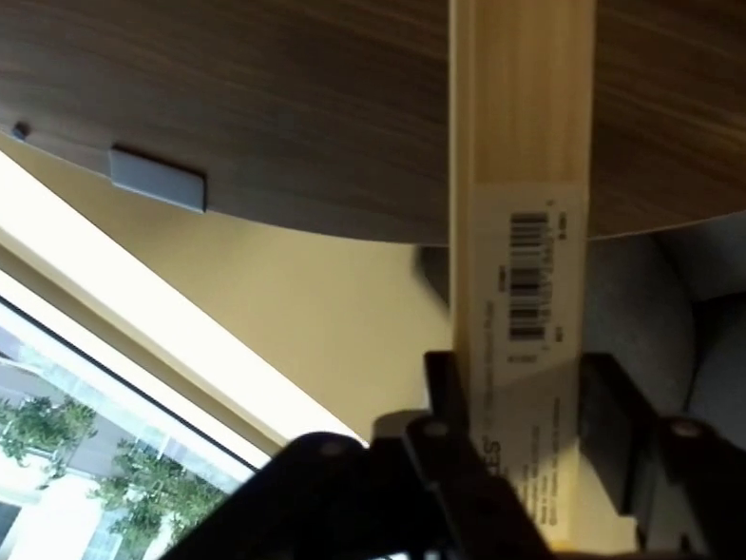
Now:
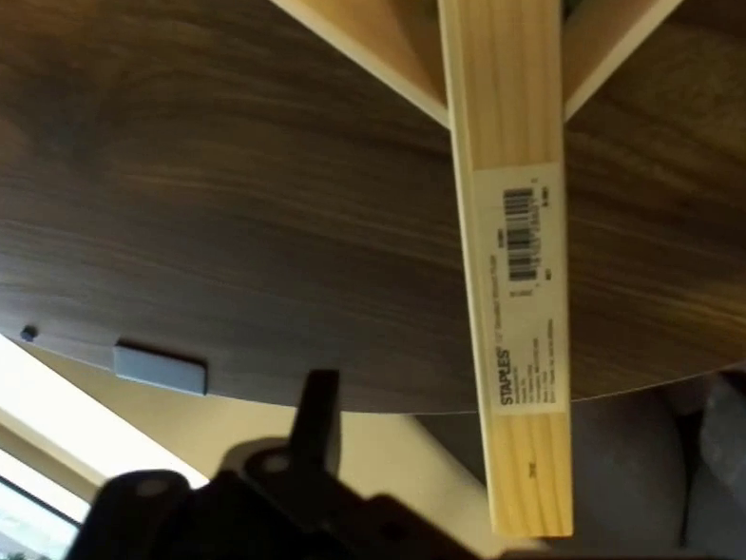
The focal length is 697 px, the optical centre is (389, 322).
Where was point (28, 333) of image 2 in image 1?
[19, 130]
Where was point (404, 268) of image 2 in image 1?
[420, 70]
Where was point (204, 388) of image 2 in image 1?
[204, 204]
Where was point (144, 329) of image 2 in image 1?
[142, 131]
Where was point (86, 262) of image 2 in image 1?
[78, 48]
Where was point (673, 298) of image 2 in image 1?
[713, 120]
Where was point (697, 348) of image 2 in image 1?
[731, 183]
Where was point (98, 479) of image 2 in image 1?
[110, 316]
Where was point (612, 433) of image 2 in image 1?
[627, 312]
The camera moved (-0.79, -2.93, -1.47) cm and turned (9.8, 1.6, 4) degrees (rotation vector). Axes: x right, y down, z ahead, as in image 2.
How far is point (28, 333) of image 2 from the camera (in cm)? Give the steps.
Match in image 1: (19, 130)
Lens distortion: small
Corrected for the turn = (19, 130) rotated by (-9.8, -1.6, -4) degrees = (-4, 278)
Parallax in y = 278 - 333 = -55 px
Pixels from centre = 278 - 322 = -44 px
Depth = (focal length · move down - pixels from centre · move ahead) / parallax = (697 · (-2.93) - (-44) · (-1.47)) / (-55) = (-2042.21 - 64.68) / (-55) = -2106.89 / (-55) = 38.3 cm
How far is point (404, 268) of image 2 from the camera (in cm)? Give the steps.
Match in image 1: (420, 70)
Lens distortion: small
Corrected for the turn = (420, 70) rotated by (-9.8, -1.6, -4) degrees = (387, 197)
Parallax in y = 197 - 268 = -71 px
Pixels from centre = 197 - 322 = -125 px
Depth = (focal length · move down - pixels from centre · move ahead) / parallax = (697 · (-2.93) - (-125) · (-1.47)) / (-71) = (-2042.21 - 183.75) / (-71) = -2225.96 / (-71) = 31.4 cm
